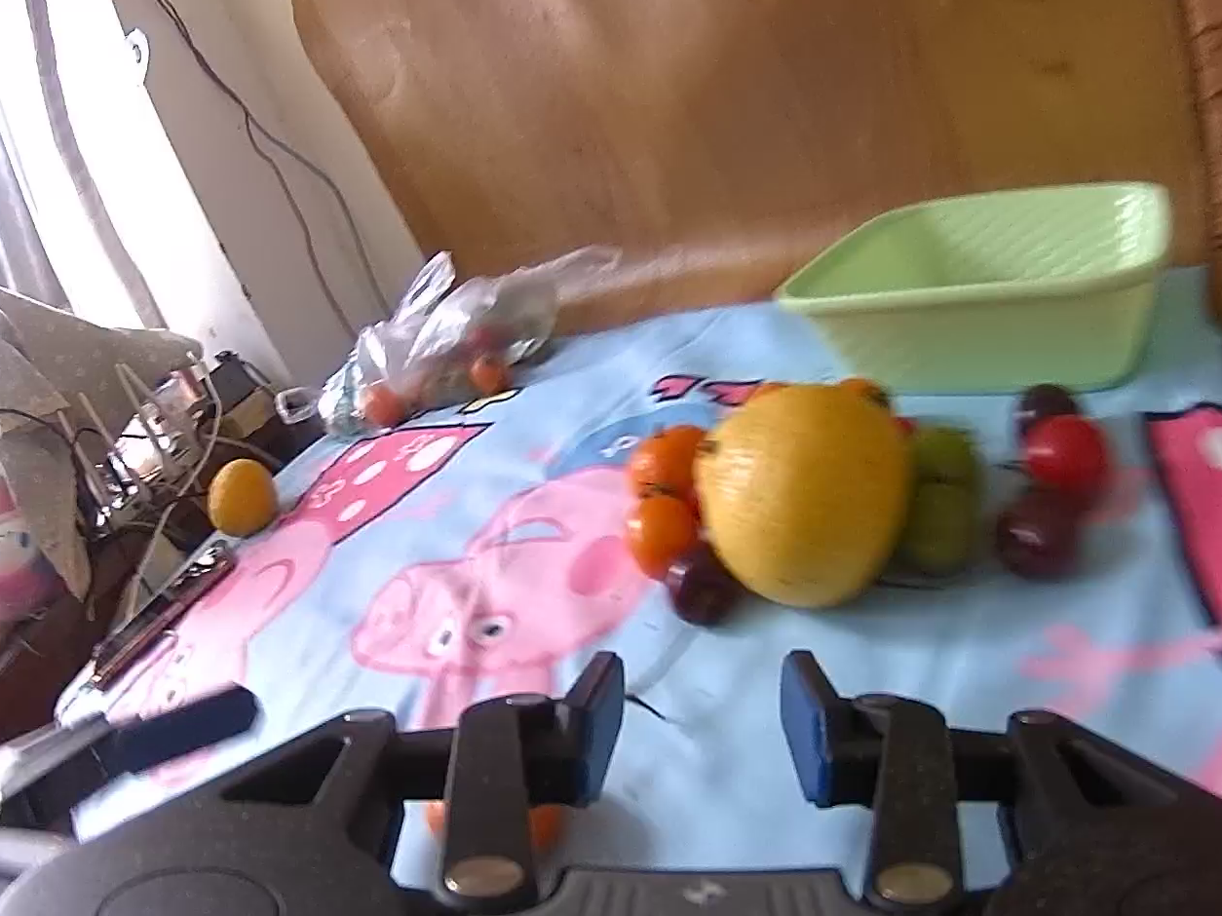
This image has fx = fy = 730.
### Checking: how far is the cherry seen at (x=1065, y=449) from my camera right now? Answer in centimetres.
approx. 19.8 cm

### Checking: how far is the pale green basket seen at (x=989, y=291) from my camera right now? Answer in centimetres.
approx. 23.8 cm

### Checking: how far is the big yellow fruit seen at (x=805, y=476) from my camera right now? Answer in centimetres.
approx. 18.8 cm

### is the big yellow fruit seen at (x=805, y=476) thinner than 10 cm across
yes

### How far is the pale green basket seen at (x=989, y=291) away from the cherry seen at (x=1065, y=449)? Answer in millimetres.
approx. 72 mm

